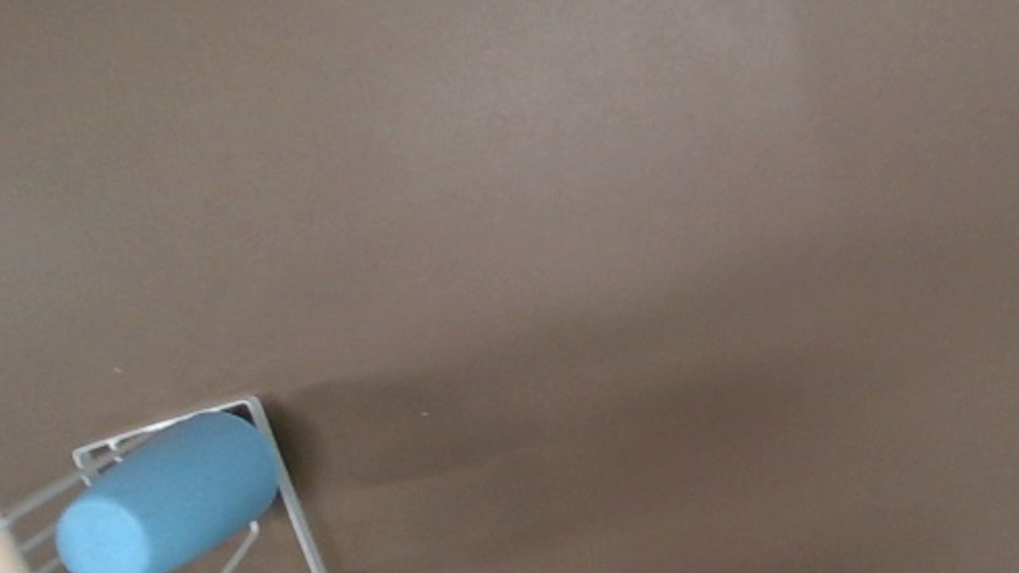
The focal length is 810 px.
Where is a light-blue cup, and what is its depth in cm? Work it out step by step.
Position in the image: (200, 480)
Endpoints: (132, 453), (200, 555)
Size in pixels = √((200 - 132)² + (555 - 453)²) = 123 px
Real size ≈ 7.2 cm
Depth = focal length × real size / size in pixels = 810 × 7.2 / 123 = 47.4 cm
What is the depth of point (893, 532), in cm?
59.2
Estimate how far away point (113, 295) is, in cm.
55.4
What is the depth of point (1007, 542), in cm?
59.5
